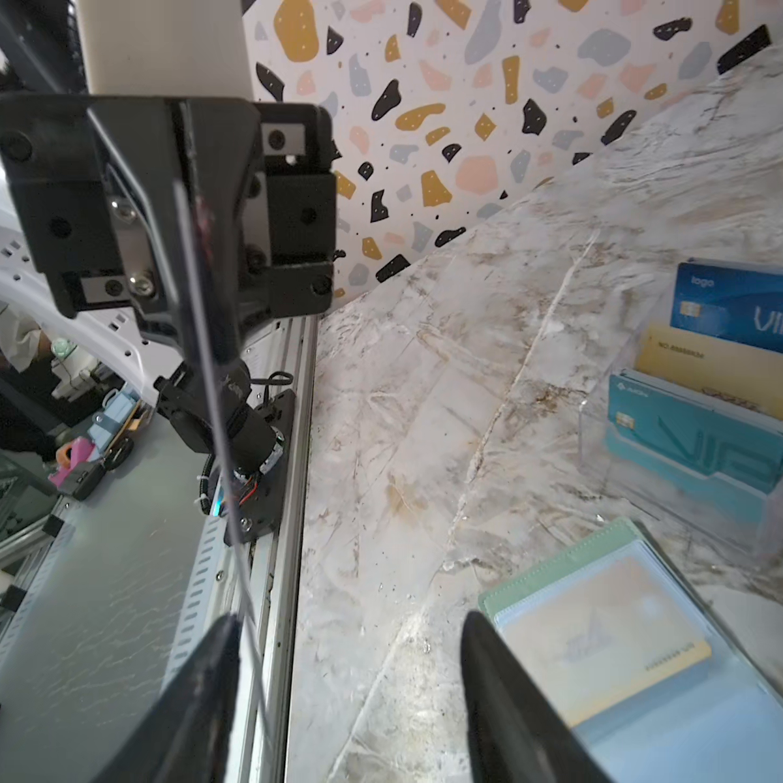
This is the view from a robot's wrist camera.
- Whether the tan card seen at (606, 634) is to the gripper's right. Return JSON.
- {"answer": true}
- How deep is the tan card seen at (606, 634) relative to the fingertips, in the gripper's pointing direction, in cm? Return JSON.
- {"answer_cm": 8.8}
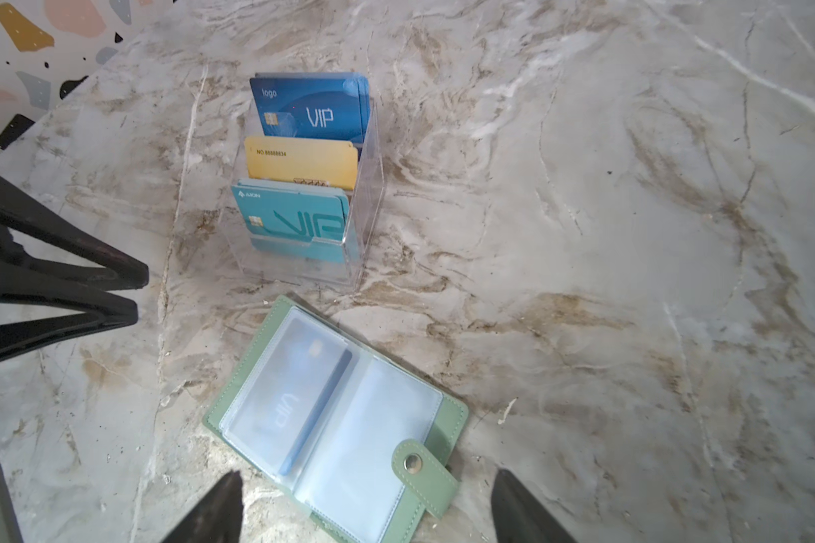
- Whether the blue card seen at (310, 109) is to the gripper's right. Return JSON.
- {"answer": false}
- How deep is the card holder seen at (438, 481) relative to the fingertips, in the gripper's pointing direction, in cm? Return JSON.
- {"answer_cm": 6.2}
